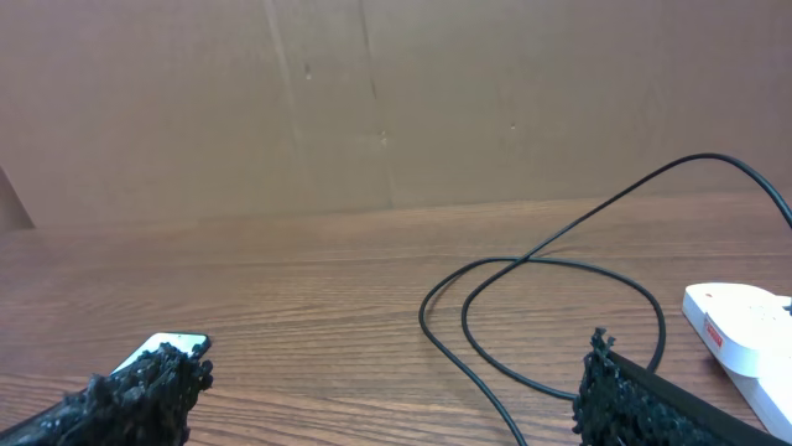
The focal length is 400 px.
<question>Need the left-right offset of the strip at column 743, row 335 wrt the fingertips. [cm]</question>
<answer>The side-to-side move that centers the gripper on the strip at column 743, row 335 is 22.4 cm right.</answer>
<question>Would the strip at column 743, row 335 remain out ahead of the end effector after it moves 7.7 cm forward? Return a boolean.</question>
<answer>true</answer>
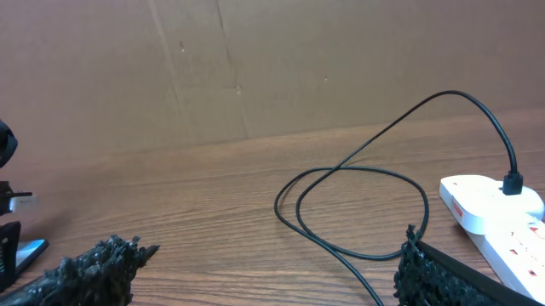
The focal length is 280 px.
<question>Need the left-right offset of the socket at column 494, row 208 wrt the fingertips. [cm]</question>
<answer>The side-to-side move that centers the gripper on the socket at column 494, row 208 is 21.1 cm right.</answer>
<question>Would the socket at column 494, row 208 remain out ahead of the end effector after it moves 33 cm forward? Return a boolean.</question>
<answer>false</answer>
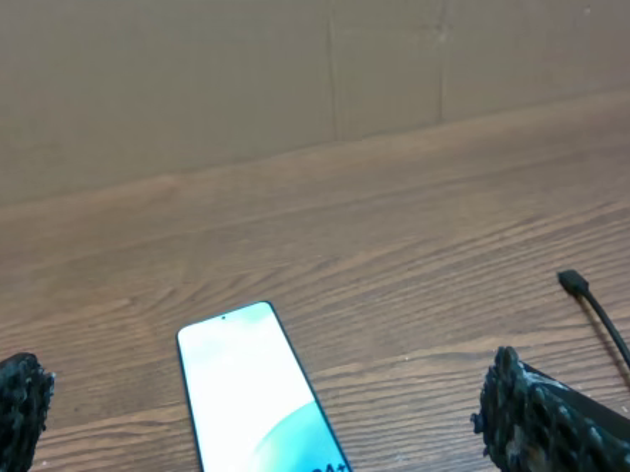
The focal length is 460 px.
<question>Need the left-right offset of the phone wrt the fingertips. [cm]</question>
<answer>The side-to-side move that centers the gripper on the phone is 1.4 cm left.</answer>
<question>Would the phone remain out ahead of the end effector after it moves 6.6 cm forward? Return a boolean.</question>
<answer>true</answer>
